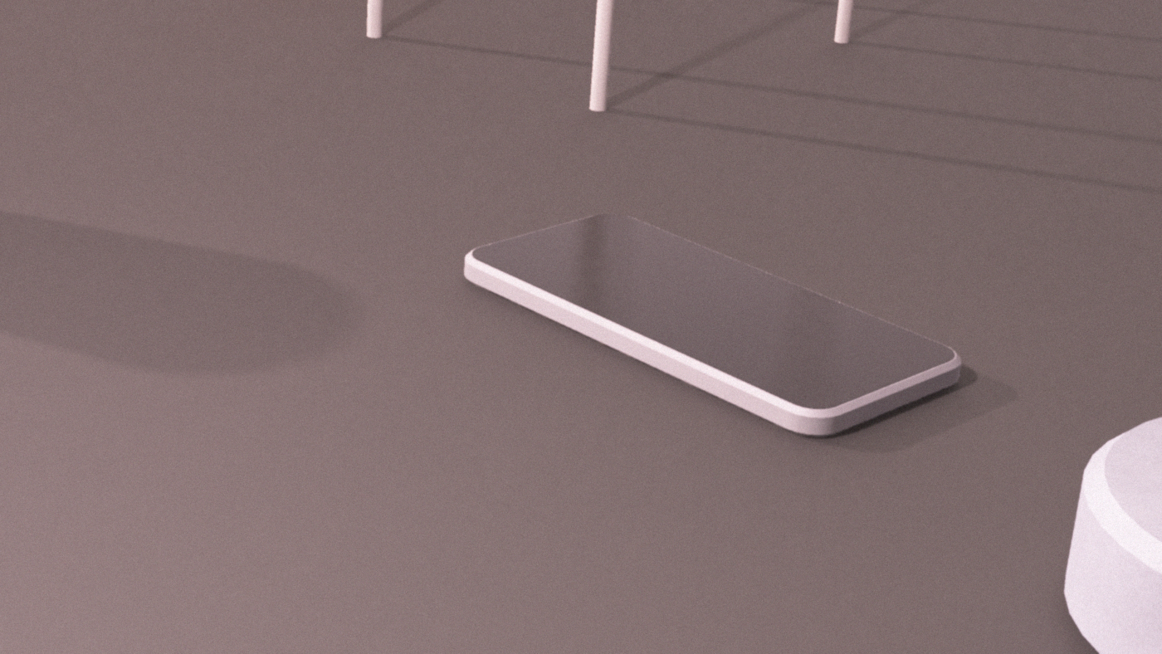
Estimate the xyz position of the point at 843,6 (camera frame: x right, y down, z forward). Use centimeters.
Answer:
(11.4, -13.9, 92.9)

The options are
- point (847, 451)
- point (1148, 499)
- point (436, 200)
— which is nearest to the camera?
point (1148, 499)

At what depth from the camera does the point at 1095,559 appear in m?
0.468

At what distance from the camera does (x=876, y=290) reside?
66.8 cm

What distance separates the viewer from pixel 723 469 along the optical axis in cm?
54.7

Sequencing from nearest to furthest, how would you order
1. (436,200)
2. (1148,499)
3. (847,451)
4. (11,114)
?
(1148,499)
(847,451)
(436,200)
(11,114)

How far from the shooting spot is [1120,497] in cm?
46.9

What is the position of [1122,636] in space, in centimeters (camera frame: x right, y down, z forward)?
(11.6, 6.6, 46.0)

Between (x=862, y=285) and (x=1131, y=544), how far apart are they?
0.742 feet

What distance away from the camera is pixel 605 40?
2.656 feet

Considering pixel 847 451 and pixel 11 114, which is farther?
pixel 11 114

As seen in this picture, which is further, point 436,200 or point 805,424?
point 436,200

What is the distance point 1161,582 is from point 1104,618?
2.2cm

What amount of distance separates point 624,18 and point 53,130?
11.38 inches

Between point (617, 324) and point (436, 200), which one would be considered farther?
point (436, 200)

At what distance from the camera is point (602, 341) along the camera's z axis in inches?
24.11

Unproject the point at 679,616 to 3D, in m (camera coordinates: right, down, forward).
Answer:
(0.022, 0.064, 0.478)

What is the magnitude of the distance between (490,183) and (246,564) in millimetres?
274

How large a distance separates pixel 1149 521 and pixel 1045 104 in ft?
1.431

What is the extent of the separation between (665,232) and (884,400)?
0.124 metres

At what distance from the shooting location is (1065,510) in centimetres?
53.8

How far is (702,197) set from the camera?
0.737m

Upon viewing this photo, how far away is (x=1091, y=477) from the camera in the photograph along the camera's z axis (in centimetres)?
48.3
